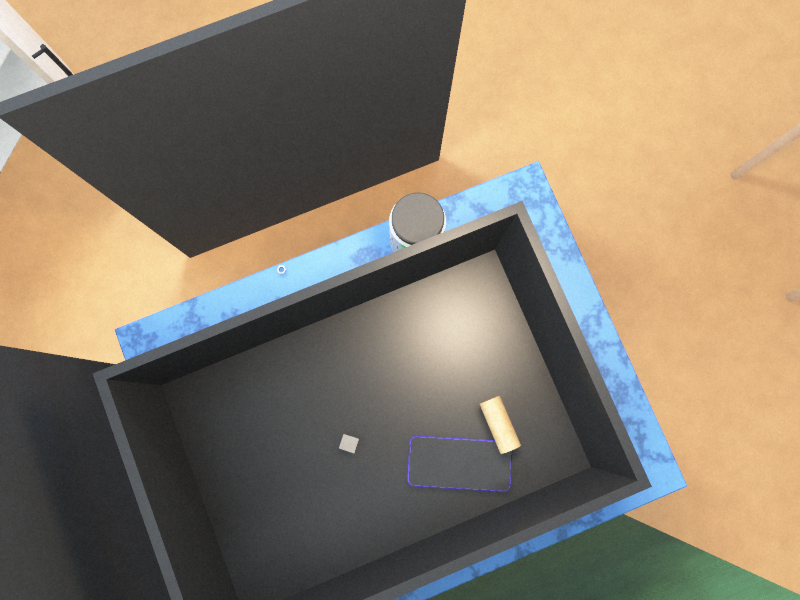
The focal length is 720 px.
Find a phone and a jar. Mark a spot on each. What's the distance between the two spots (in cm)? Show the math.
Phone: pixel (458, 464), depth ≈ 110.5 cm
Jar: pixel (415, 220), depth ≈ 102.9 cm
Gap in the image plane ≈ 37.3 cm
Depth gap = 110.5 - 102.9 = 7.6 cm
Distance = sqrt(gap in the image plane^2 + depth gap^2) = sqrt(37.3^2 + 7.6^2) = 38.1 cm
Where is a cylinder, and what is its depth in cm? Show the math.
Position in the image: (500, 424)
Opposite edges: (489, 399), (510, 449)
Size in pixels = sqrt((510 - 489)^2 + (449 - 399)^2) = 54 px
Real size ≈ 8.0 cm
Distance = focal length * real size / size in pixels = 720 * 8.0 / 54 = 106.7 cm
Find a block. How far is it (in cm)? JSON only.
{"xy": [348, 443], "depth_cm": 110.4}
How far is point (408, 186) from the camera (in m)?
2.065
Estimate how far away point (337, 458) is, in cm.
111.4
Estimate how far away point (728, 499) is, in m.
1.937
